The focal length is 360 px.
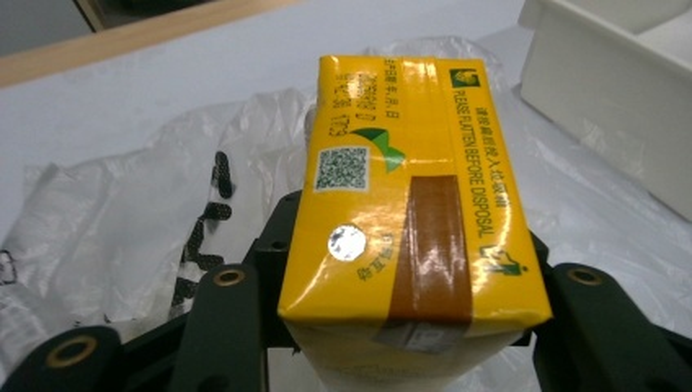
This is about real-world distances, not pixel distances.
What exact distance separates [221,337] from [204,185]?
18.3cm

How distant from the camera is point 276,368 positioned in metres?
0.16

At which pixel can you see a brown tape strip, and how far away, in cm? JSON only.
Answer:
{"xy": [436, 244], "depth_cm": 6.4}

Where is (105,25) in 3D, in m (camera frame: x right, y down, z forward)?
(-0.817, -0.578, 1.189)

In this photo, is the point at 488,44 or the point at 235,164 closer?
the point at 235,164

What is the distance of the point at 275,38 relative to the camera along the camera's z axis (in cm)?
34.2

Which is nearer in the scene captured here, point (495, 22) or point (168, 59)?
point (168, 59)

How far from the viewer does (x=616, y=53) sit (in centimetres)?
20.2

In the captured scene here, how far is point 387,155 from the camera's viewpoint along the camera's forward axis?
0.244ft

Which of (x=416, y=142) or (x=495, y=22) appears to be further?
(x=495, y=22)

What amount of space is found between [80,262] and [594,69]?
325mm

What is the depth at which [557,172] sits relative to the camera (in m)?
0.24

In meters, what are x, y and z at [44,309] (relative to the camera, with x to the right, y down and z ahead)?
(-0.159, 0.060, 0.185)

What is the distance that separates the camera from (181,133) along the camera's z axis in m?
0.25

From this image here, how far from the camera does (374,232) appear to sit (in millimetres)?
66

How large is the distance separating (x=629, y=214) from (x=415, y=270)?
0.735ft

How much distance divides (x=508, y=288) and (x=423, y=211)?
0.064 ft

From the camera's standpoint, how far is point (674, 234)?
20.9 centimetres
